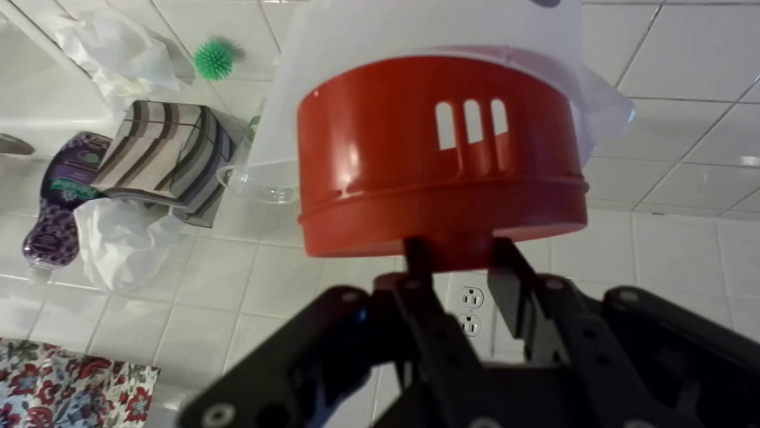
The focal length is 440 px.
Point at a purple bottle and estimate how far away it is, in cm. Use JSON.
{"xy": [51, 241], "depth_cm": 63.8}
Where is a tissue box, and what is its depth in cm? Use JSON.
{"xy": [173, 146], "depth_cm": 54.9}
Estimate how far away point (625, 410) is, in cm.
7.3
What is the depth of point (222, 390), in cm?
8.6
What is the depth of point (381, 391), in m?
0.611
